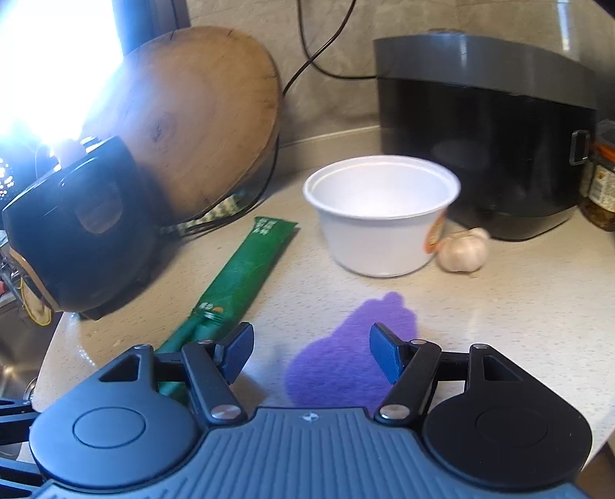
Query: How far off is point x=109, y=75 from whoever took this picture? Roughly is fine. Say it as you would aloud.
Result: Three hundred forty-eight millimetres.
Query: Which one is closer to the lens, point x=461, y=450 or the purple sponge at x=346, y=365, in this image?
Result: Point x=461, y=450.
Query: Work out how far the white bowl at x=381, y=215 is from the camera's viewpoint. Roughly is fine. Say it as you would aloud.
Result: Two hundred thirteen millimetres.
Query: From the camera's point of view, which is nearer: point x=450, y=216 or point x=314, y=85?
Result: Point x=450, y=216.
